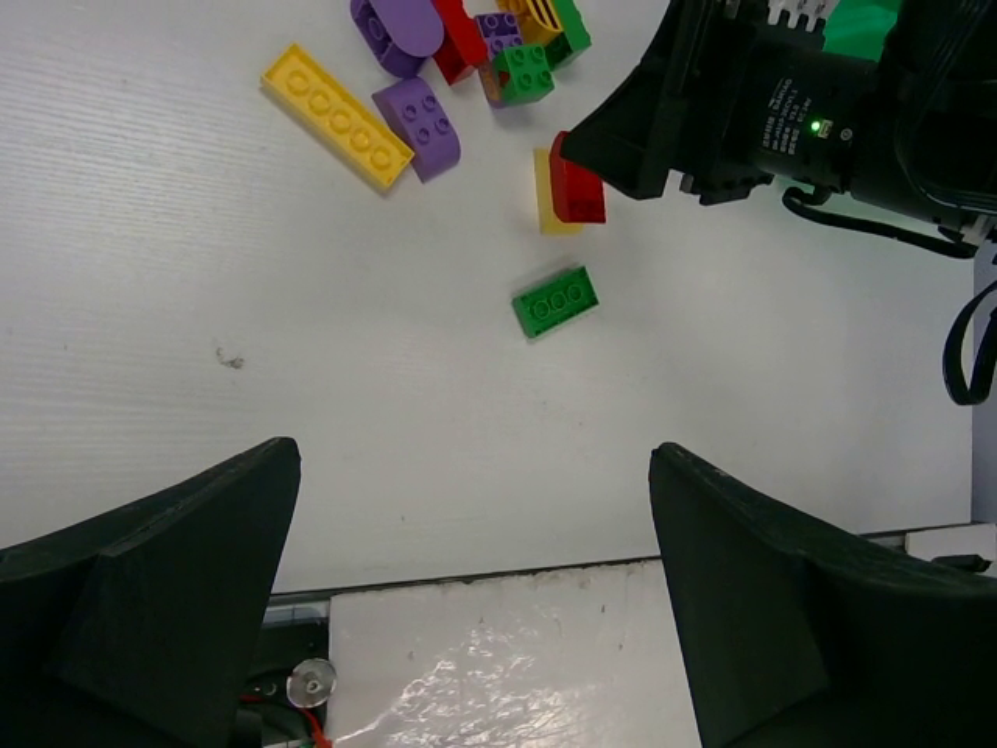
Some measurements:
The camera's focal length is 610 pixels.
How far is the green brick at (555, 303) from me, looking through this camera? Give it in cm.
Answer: ~44.1 cm
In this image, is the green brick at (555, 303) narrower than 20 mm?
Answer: no
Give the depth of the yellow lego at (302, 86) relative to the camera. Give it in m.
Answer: ~0.362 m
